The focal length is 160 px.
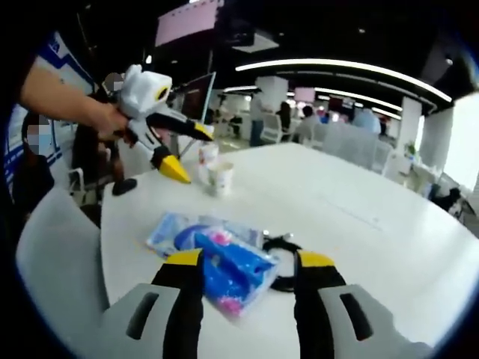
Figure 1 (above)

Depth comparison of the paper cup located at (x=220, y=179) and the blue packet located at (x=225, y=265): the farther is the paper cup.
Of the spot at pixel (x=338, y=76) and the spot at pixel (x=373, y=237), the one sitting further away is the spot at pixel (x=338, y=76).
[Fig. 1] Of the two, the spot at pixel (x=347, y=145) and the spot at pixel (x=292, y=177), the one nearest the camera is the spot at pixel (x=292, y=177).
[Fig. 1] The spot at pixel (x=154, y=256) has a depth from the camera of 232mm.
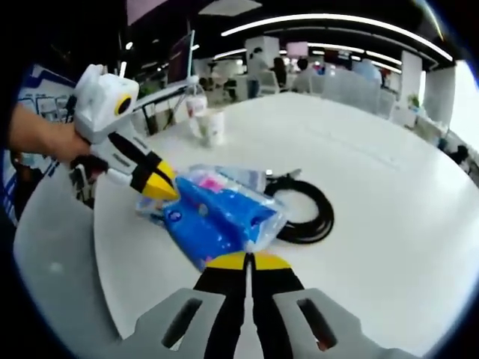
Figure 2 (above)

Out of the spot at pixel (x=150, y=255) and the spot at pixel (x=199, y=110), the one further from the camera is the spot at pixel (x=199, y=110).
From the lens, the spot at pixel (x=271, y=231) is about 159mm away.
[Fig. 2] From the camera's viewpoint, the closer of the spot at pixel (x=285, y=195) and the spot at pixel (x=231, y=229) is the spot at pixel (x=231, y=229).
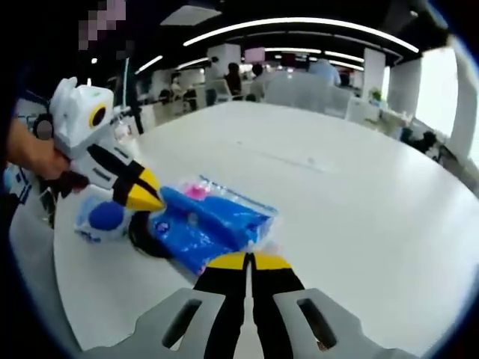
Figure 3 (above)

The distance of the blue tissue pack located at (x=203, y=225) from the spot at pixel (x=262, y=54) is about 3535mm.
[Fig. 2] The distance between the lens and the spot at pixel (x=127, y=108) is 132mm.
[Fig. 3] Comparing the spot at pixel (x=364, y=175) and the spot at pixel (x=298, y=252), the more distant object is the spot at pixel (x=364, y=175).
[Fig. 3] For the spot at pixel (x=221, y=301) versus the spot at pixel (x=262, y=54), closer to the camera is the spot at pixel (x=221, y=301).
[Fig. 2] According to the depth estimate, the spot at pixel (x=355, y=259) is 139mm from the camera.
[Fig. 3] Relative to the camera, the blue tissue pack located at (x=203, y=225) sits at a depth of 164mm.
